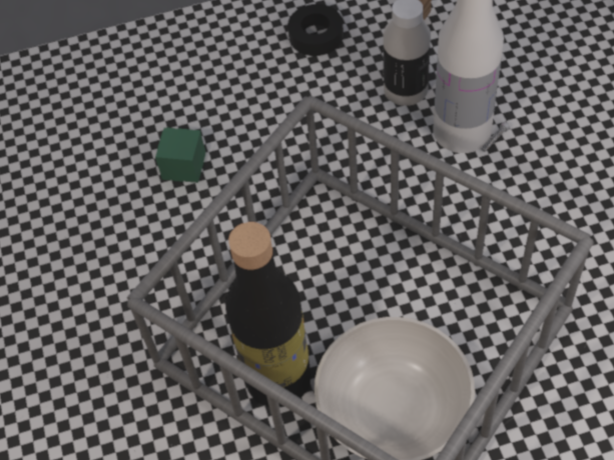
The camera sees the bowl seen at (396,386) at a depth of 91.6cm.
The cube seen at (180,155) has a depth from the camera of 103.1cm.
The camera's distance to the bottle seen at (407,53) comes out to 102.9cm.
Pixel (220,194) sits 89.4cm from the camera.
The straight-line distance between the bottle seen at (407,53) and the cube seen at (180,155) is 24.8cm.
